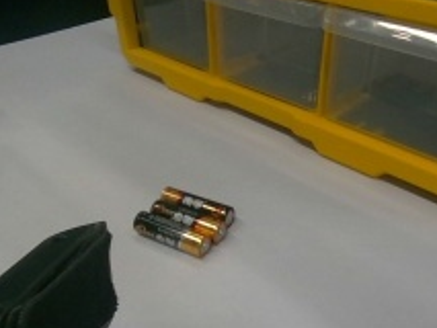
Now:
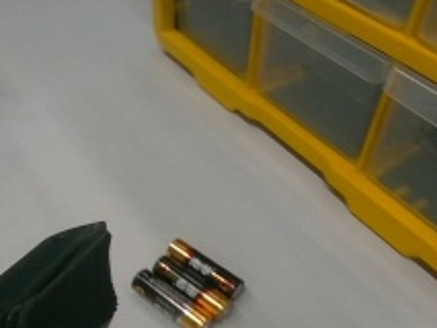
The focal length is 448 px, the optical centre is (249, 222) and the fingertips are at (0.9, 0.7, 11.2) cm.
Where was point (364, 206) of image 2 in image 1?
[330, 143]
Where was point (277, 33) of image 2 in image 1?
[229, 18]
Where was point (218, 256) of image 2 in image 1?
[206, 194]
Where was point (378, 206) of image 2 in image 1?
[343, 138]
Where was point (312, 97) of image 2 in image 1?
[271, 74]
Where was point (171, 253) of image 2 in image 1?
[164, 197]
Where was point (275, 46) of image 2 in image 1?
[229, 32]
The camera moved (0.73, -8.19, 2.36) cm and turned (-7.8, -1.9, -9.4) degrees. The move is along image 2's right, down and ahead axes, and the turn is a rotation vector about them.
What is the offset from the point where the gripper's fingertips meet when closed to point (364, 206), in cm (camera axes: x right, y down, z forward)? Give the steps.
In image 1: (330, 143)
Lens distortion: small
Corrected for the turn = (330, 143) rotated by (7.8, 1.9, 9.4) degrees = (366, 94)
Disparity in y = 94 − 206 = -112 px
Pixels from centre = 94 − 222 = -128 px
Depth = (focal length × move down − pixels from centre × move ahead) / disparity = (448 × (-8.19) − (-128) × 2.36) / (-112) = (-3669.12 − (-302.08)) / (-112) = -3367.04 / (-112) = 30.1 cm
Right of the camera = (x − centre x) × depth / focal length = (364 − 249) × 30.1 / 448 = 7.7 cm
Down from the camera = (y − centre y) × depth / focal length = (206 − 222) × 30.1 / 448 = -1.1 cm
Offset = (right, down, depth) − fingertips = (7.7, -1.1, 30.1) − (0.9, 0.7, 11.2) = (6.8, -1.8, 18.9) cm
Between the fingers? no
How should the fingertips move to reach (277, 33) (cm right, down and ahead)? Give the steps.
In image 1: (229, 18)
Lens distortion: small
Corrected for the turn = (229, 18) rotated by (7.8, 1.9, 9.4) degrees = (284, -60)
Disparity in y = -60 − 33 = -93 px
Pixels from centre = -60 − 222 = -282 px
Depth = (focal length × move down − pixels from centre × move ahead) / disparity = (448 × (-8.19) − (-282) × 2.36) / (-93) = (-3669.12 − (-665.52)) / (-93) = -3003.6 / (-93) = 32.3 cm
Right of the camera = (x − centre x) × depth / focal length = (277 − 249) × 32.3 / 448 = 2.0 cm
Down from the camera = (y − centre y) × depth / focal length = (33 − 222) × 32.3 / 448 = -13.6 cm
Offset = (right, down, depth) − fingertips = (2.0, -13.6, 32.3) − (0.9, 0.7, 11.2) = (1.1, -14.3, 21.1) cm
Between the fingers? no
